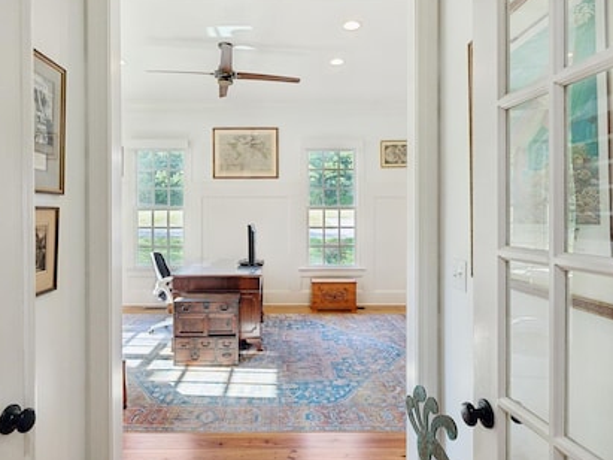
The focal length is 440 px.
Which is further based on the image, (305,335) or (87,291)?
(305,335)

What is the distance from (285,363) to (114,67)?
9.84 ft

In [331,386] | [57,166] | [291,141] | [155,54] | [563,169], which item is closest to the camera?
[563,169]

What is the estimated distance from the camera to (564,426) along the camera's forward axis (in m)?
0.84

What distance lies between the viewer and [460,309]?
178 centimetres

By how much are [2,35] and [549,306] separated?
130 centimetres

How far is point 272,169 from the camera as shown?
650 cm

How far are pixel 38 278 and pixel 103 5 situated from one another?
120cm

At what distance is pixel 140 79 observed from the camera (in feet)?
17.3

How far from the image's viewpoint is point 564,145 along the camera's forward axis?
0.85 meters

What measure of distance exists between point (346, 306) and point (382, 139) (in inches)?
100

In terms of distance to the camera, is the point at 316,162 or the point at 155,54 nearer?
the point at 155,54

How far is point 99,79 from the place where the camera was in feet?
6.15

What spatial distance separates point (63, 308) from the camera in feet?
5.62

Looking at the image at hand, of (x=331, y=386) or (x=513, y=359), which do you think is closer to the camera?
(x=513, y=359)

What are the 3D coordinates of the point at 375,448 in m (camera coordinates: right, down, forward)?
(0.39, 1.25, 2.54)

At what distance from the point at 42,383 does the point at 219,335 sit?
249cm

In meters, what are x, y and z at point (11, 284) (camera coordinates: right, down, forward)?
(-0.68, 0.13, 0.98)

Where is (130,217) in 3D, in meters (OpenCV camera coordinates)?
(-2.63, -0.19, 6.37)

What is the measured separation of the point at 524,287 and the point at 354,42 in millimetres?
3754

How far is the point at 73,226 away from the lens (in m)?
1.79

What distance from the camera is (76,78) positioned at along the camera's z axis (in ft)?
5.94

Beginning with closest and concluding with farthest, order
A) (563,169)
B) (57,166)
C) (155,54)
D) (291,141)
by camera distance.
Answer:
(563,169)
(57,166)
(155,54)
(291,141)
